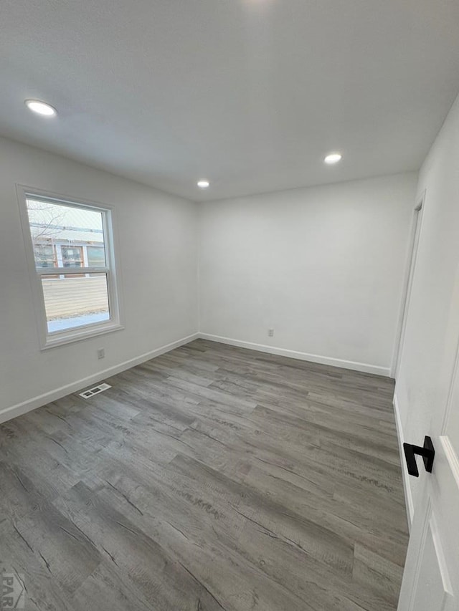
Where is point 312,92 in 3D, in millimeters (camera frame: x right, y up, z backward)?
(513, 1318, -1492)

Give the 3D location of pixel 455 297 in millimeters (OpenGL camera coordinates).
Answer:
(615, 21, -656)

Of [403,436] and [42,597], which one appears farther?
[403,436]

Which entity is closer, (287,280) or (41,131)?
(41,131)

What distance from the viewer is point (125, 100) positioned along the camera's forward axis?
1.58m

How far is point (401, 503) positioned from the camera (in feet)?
5.06

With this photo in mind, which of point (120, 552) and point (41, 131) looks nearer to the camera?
point (120, 552)

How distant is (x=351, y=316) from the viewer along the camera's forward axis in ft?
11.0

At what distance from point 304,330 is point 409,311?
5.06 ft

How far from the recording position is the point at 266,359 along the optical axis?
3.81 metres

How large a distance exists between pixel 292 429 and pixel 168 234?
3.18 meters

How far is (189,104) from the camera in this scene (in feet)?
5.31

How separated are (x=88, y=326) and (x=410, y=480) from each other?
3.34 m

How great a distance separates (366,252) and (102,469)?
3574 mm

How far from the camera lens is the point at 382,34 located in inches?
43.4

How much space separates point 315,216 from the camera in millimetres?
3387

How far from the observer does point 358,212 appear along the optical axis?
10.2 ft

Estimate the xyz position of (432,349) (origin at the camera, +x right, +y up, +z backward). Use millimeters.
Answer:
(1146, -247, -1359)

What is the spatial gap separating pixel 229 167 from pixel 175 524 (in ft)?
10.3

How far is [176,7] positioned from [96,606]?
2606 mm

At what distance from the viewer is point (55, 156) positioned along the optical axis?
7.93ft

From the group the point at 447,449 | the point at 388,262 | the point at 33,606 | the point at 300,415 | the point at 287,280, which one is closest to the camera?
the point at 447,449

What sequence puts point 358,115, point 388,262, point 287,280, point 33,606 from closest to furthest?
point 33,606, point 358,115, point 388,262, point 287,280
